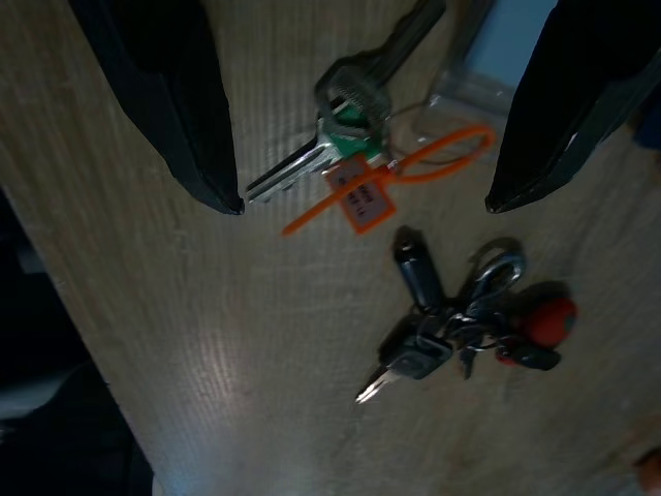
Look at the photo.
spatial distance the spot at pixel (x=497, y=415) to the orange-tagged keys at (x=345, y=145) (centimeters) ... 25.7
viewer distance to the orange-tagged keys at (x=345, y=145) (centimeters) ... 14.1
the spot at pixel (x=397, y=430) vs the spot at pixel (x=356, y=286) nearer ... spot at pixel (x=356, y=286)
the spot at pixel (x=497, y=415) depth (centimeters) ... 30.5
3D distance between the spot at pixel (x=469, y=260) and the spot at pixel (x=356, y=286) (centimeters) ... 5.4
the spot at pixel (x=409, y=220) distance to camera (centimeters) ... 17.1
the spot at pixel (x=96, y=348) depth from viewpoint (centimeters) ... 19.2
